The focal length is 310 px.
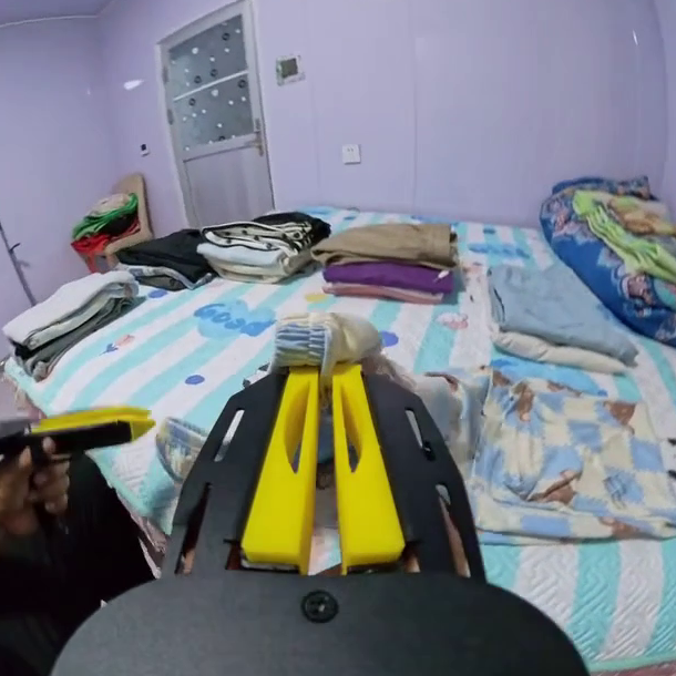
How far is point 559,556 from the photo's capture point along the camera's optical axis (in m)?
0.235

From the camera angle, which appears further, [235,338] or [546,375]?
[235,338]

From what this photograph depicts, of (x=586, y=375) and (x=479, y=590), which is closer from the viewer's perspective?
(x=479, y=590)

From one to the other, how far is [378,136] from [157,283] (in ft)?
4.019

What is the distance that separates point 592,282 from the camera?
73.7 cm

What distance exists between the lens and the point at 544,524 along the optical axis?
0.859 feet

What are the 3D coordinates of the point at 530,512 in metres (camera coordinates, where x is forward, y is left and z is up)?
(0.277, -0.218, -0.189)

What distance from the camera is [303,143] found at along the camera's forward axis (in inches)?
61.11

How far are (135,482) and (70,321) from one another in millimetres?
552

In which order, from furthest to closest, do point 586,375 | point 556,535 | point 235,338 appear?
1. point 235,338
2. point 586,375
3. point 556,535

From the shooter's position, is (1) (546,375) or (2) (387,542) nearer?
(2) (387,542)

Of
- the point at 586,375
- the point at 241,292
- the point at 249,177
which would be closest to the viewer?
the point at 586,375

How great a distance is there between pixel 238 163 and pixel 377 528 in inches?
87.57

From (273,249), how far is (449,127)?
42.22 inches

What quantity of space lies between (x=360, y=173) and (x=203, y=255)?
3.336ft

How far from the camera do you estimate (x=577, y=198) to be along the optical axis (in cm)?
99.5

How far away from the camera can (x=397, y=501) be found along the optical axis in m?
0.066

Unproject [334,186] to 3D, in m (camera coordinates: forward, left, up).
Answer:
(1.623, 0.018, 0.833)

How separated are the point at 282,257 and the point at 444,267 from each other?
0.435m

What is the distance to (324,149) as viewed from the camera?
5.004 ft

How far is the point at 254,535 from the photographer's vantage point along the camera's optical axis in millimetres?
57

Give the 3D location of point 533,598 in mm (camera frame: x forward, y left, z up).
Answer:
(206, -201, -254)

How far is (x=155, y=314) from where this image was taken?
2.536 ft
